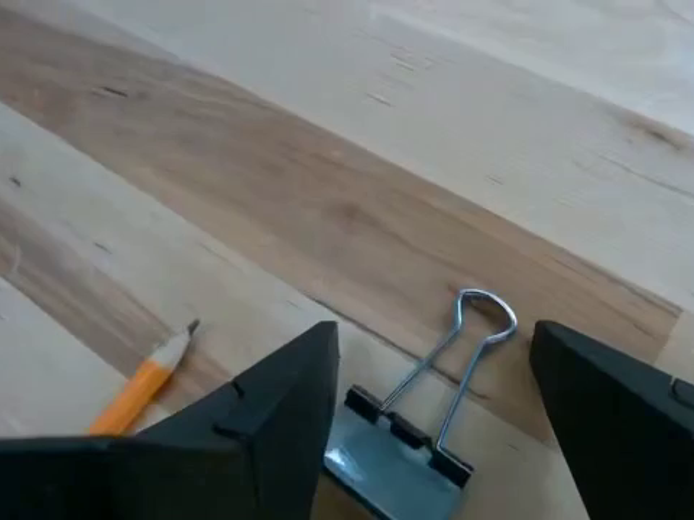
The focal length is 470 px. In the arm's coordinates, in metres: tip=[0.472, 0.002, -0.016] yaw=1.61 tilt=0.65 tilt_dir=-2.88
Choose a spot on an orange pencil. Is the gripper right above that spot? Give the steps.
Orange pencil: at (146, 382)
Spot straight below the gripper: (443, 339)
Offset right in the picture: about -0.065 m
Offset up in the picture: about -0.009 m
Picture right, in the arm's axes = (cos(yaw), sin(yaw)) = (cos(1.61), sin(1.61)) = (-0.039, 0.999)
Picture up, in the arm's axes = (-sin(yaw), cos(yaw)) = (-0.999, -0.039)
Move = offset right * picture right + offset up * picture up = -0.065 * (-0.039, 0.999) + (-0.009) * (-0.999, -0.039) = (0.012, -0.065) m
Target = tip + move = (0.472, 0.002) + (0.012, -0.065) = (0.484, -0.063) m
Length of the move = sqrt(0.012^2 + (-0.065)^2) = 0.066 m
Lined up (within 0.02 m)? 0.066 >= 0.02, so no
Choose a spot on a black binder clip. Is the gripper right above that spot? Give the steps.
Black binder clip: at (396, 465)
Spot straight below the gripper: (443, 339)
Offset right in the picture: about -0.009 m
Offset up in the picture: about -0.026 m
Picture right, in the arm's axes = (cos(yaw), sin(yaw)) = (cos(1.61), sin(1.61)) = (-0.039, 0.999)
Picture up, in the arm's axes = (-sin(yaw), cos(yaw)) = (-0.999, -0.039)
Move = offset right * picture right + offset up * picture up = -0.009 * (-0.039, 0.999) + (-0.026) * (-0.999, -0.039) = (0.026, -0.008) m
Target = tip + move = (0.472, 0.002) + (0.026, -0.008) = (0.498, -0.006) m
Length of the move = sqrt(0.026^2 + (-0.008)^2) = 0.027 m
Lined up (within 0.02 m)? 0.027 >= 0.02, so no
